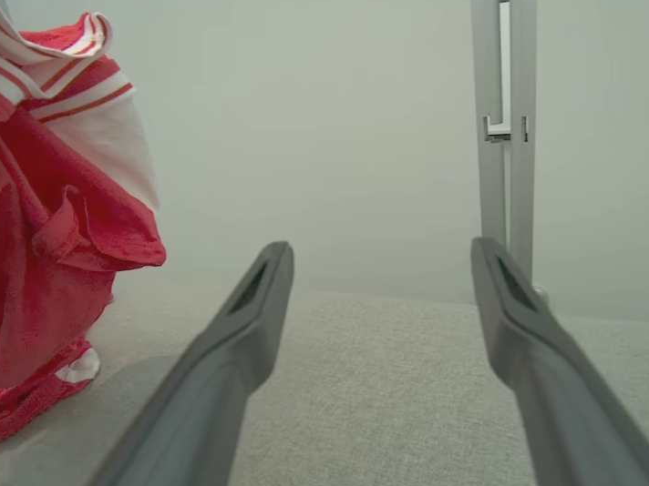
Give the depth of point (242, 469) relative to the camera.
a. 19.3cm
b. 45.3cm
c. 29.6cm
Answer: c. 29.6cm
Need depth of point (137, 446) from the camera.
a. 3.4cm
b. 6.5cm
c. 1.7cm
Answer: b. 6.5cm
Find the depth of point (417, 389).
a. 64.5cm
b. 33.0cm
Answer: b. 33.0cm
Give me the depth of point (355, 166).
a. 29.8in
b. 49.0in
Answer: a. 29.8in
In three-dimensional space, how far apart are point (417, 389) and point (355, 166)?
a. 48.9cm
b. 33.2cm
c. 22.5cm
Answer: a. 48.9cm
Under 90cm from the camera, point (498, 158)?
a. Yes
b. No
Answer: a. Yes
